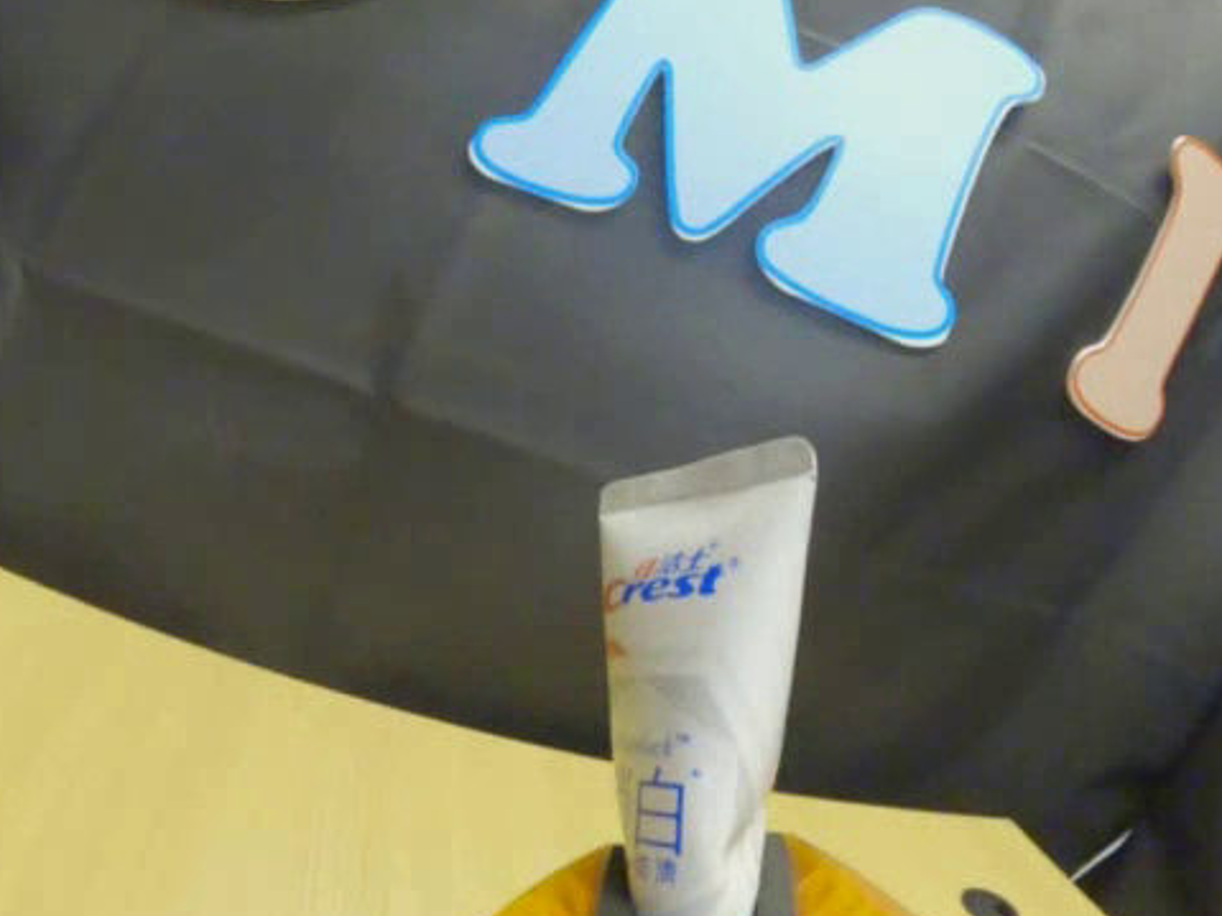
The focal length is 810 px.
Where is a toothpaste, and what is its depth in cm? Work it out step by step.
Pixel: (697, 687)
Opposite edges: (611, 727), (781, 749)
Apparent size = √((781 − 611)² + (749 − 727)²) = 171 px
Actual size ≈ 2.4 cm
Depth = focal length × actual size / apparent size = 810 × 2.4 / 171 = 11.4 cm
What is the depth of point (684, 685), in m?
0.107
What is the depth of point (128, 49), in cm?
42.7
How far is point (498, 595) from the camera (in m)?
0.653
